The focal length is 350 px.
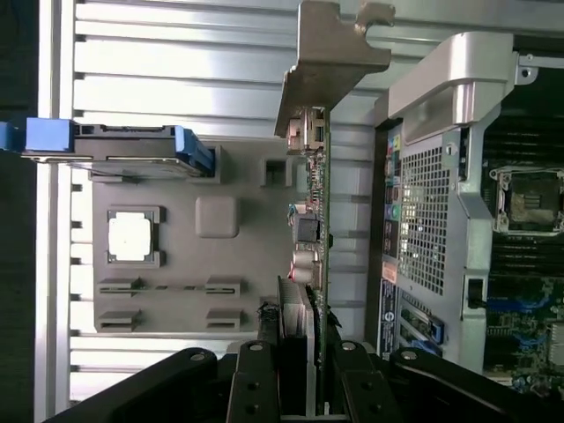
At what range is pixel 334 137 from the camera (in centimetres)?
38.5

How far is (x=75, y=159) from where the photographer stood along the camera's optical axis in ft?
0.734

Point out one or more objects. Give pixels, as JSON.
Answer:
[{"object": "gpu", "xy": [318, 220]}]

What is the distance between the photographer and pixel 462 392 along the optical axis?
8.5 centimetres

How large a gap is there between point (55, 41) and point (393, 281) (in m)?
0.435

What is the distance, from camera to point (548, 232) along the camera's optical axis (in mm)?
380

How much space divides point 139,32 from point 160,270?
259 millimetres

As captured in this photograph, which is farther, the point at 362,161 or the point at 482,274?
the point at 362,161

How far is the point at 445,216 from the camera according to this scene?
0.824 ft

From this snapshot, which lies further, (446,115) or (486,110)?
(446,115)

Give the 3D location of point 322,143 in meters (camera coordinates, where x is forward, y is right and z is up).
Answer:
(0.119, 0.014, 0.025)

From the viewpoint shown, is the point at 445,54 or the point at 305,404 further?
the point at 445,54

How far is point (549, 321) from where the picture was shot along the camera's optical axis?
1.265 feet

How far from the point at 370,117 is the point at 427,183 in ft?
0.442

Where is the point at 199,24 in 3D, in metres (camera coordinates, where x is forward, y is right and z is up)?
(0.373, -0.088, 0.207)

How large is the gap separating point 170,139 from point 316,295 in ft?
0.492

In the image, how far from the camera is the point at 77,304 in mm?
378

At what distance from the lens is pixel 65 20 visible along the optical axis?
368mm
